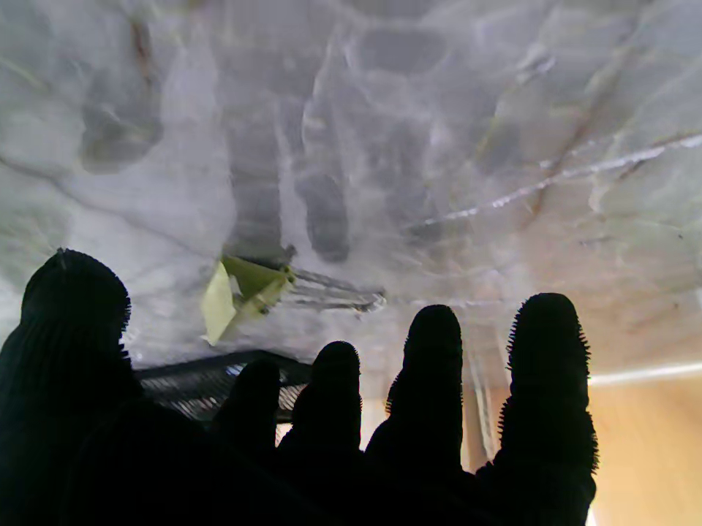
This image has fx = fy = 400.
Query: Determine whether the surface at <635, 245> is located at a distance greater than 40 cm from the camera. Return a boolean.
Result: False
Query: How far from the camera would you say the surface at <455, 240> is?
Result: 14.8 cm
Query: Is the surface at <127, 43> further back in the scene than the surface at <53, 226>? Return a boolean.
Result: False
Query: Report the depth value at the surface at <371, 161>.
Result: 10.5 cm
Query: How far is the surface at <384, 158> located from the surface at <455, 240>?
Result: 5.5 cm
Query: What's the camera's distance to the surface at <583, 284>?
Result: 19.6 cm
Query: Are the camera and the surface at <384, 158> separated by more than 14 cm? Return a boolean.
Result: False
